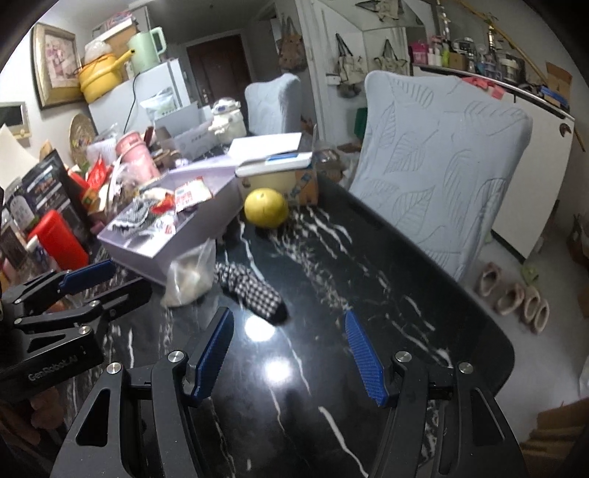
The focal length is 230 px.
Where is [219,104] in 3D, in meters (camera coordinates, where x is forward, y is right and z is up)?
(0.590, -0.223, 0.466)

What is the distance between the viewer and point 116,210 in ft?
1.397

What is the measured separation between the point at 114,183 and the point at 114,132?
243mm

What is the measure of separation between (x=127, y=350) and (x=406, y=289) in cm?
32.1

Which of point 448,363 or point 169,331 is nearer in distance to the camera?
point 448,363

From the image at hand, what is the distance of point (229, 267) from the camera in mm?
229

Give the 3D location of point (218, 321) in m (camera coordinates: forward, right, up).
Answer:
(0.102, -0.034, -0.034)

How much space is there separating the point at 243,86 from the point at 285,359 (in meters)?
4.053

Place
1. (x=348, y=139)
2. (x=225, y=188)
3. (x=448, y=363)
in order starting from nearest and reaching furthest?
1. (x=448, y=363)
2. (x=225, y=188)
3. (x=348, y=139)

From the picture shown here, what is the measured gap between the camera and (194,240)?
0.910 feet

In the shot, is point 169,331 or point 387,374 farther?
point 169,331

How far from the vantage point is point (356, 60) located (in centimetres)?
147.3

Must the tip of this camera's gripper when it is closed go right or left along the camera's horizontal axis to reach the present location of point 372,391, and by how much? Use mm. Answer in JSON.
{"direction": "right", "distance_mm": 30}

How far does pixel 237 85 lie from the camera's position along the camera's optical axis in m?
2.938

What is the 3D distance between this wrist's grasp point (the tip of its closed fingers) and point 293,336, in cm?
7.6

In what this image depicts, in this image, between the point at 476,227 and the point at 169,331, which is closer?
the point at 169,331

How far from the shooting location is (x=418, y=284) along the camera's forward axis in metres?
0.206

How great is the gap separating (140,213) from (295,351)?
35.0 centimetres

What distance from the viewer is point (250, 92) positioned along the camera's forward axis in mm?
761

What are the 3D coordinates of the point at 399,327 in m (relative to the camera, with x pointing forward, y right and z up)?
(0.179, 0.098, -0.069)

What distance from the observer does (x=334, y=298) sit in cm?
21.6

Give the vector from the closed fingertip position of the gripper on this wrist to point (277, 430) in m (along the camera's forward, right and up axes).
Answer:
(0.005, -0.011, -0.102)

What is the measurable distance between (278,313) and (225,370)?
7.5 cm

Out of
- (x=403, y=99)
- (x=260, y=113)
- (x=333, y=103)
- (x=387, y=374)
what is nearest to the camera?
(x=387, y=374)

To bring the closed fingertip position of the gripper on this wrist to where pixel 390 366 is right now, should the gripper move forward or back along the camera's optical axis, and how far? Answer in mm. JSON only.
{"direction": "back", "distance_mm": 57}

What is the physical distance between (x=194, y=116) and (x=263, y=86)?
11.74 inches

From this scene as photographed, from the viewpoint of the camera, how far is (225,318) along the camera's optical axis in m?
0.107
